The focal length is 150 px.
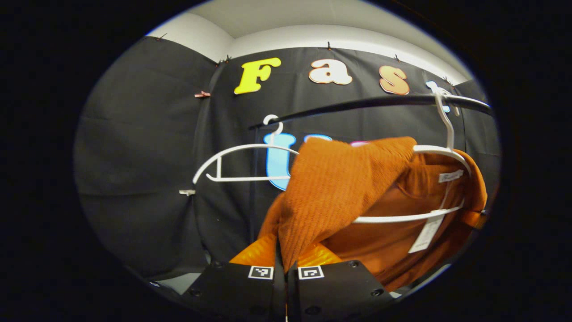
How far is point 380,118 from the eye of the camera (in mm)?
537

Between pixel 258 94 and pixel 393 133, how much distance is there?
0.748 m

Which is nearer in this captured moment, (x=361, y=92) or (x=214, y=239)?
(x=361, y=92)

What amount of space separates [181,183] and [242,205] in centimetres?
42.6

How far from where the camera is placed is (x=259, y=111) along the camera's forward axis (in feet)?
2.325

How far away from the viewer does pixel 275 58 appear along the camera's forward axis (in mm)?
703

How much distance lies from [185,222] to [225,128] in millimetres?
735

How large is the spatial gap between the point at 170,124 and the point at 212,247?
3.261 ft

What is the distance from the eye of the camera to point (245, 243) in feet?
2.569

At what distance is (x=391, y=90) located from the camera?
1.648ft

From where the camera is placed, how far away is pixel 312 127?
64.4 centimetres

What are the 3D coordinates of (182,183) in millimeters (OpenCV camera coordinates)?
(-640, 139, 713)

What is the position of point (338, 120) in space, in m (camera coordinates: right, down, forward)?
(0.243, -0.224, 0.606)

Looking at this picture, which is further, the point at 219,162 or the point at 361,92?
the point at 361,92

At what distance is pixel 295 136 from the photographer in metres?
0.668

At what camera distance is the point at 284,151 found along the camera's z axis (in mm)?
692

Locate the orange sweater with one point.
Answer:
(339, 192)

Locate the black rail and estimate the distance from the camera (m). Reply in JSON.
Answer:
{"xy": [380, 102], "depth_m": 0.146}

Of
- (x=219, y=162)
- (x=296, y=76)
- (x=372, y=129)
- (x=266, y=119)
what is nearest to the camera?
(x=219, y=162)
